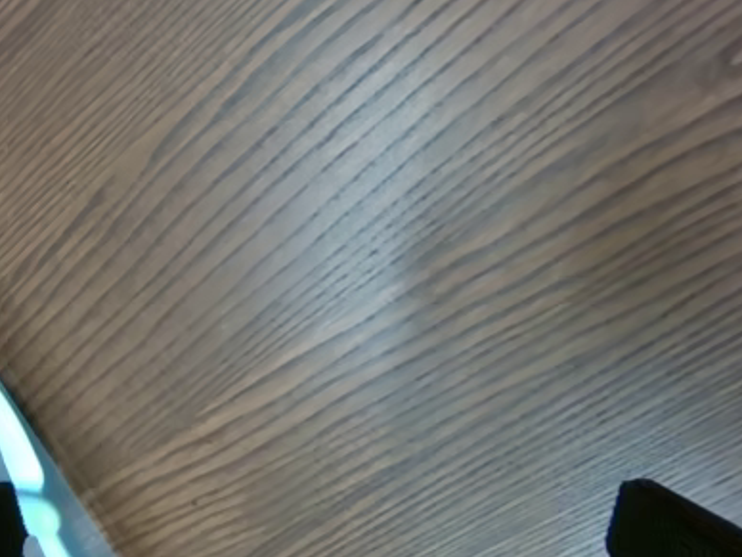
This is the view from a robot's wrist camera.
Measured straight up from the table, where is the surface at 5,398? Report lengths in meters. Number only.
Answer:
0.000
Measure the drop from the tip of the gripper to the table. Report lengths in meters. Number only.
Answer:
0.188
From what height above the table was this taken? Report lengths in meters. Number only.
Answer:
0.271
